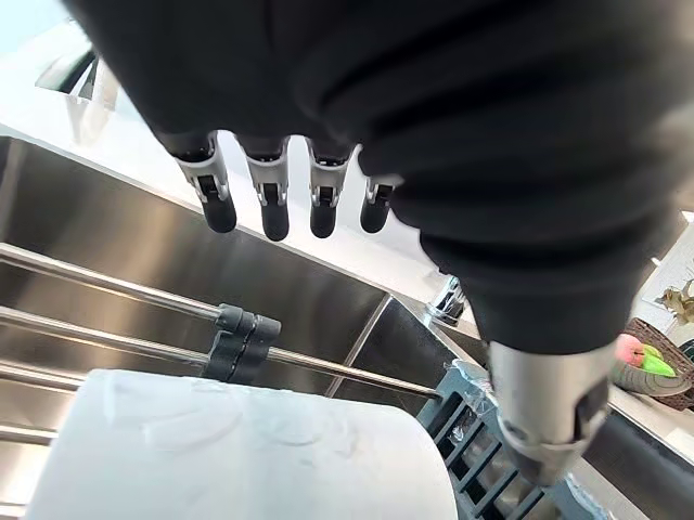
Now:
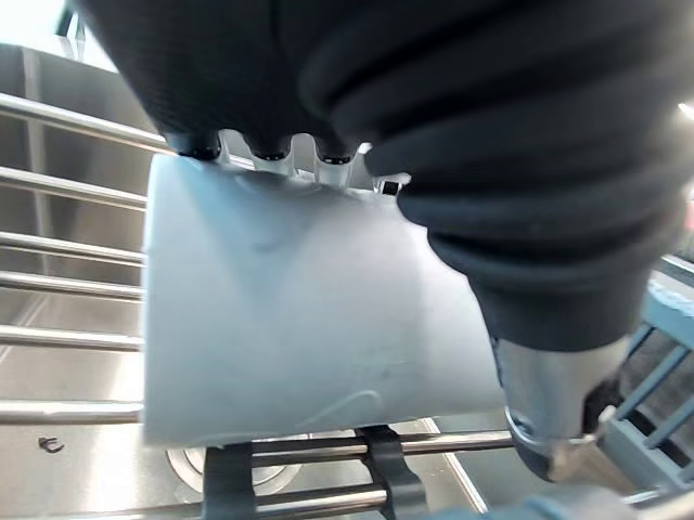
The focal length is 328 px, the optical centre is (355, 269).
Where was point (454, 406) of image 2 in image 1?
out of view
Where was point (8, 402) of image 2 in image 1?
out of view
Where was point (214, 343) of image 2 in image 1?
out of view
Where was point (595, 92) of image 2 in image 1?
on the gripper
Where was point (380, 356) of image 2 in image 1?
out of view
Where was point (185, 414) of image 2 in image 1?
out of view
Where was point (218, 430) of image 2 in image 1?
out of view
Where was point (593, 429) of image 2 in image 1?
on the gripper
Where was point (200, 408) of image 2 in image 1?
out of view
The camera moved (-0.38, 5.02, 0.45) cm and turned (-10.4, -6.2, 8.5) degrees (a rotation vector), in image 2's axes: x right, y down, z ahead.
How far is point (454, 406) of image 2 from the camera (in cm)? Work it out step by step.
Same point in image 1: out of view, so can't triangulate
Depth ≈ 11.5 cm
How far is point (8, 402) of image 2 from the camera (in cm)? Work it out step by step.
Same point in image 1: out of view, so can't triangulate
Depth ≈ 9.2 cm
